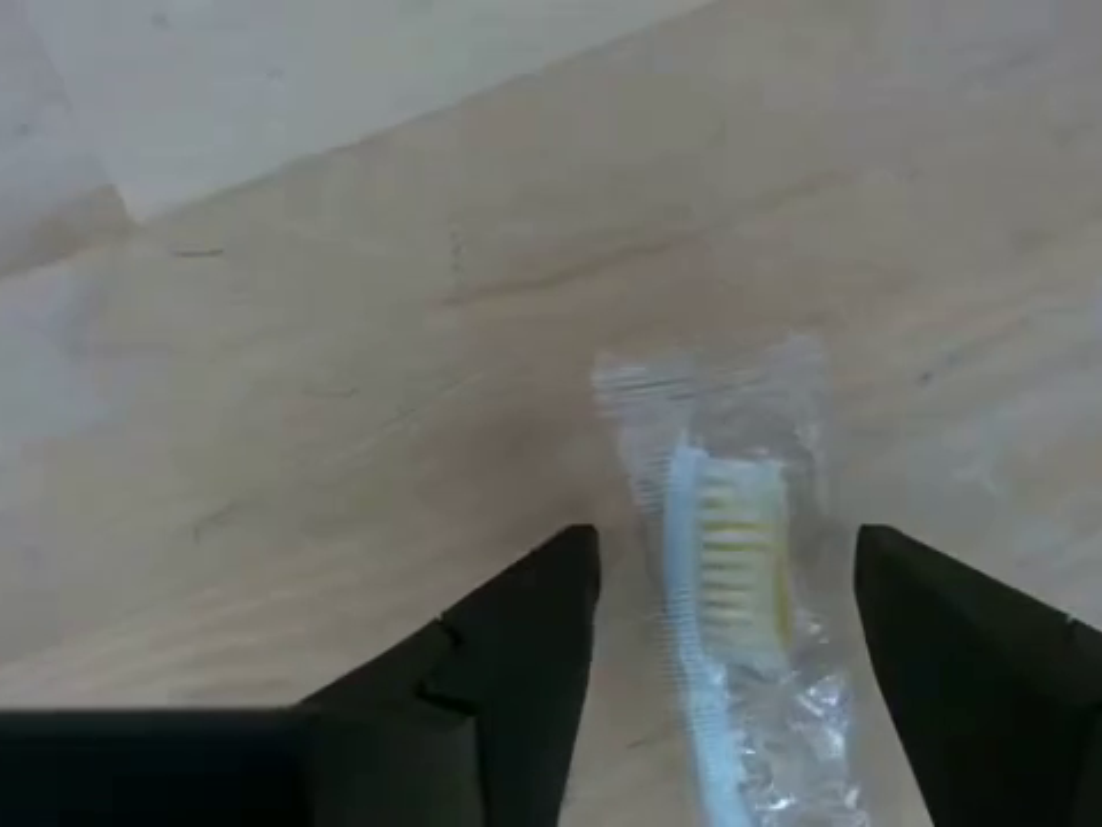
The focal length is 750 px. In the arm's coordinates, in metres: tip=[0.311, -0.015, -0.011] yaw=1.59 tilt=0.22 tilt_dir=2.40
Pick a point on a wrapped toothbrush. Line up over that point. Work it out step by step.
Wrapped toothbrush: at (733, 603)
Spot straight below the gripper: (719, 550)
Gap right in the picture ≈ 0.002 m
Gap up in the picture ≈ -0.007 m
Picture right, in the arm's axes = (cos(yaw), sin(yaw)) = (cos(1.59), sin(1.59)) = (-0.019, 1.000)
Picture up, in the arm's axes = (-sin(yaw), cos(yaw)) = (-1.000, -0.019)
Move = gap right × picture right + gap up × picture up = 0.002 × (-0.019, 1.000) + (-0.007) × (-1.000, -0.019) = (0.007, 0.002) m
New position = tip + move = (0.311, -0.015) + (0.007, 0.002) = (0.318, -0.013) m
Length of the move = √(0.007² + 0.002²) = 0.007 m
Lined up to begin with (within 0.02 m)? 0.007 < 0.02, so yes
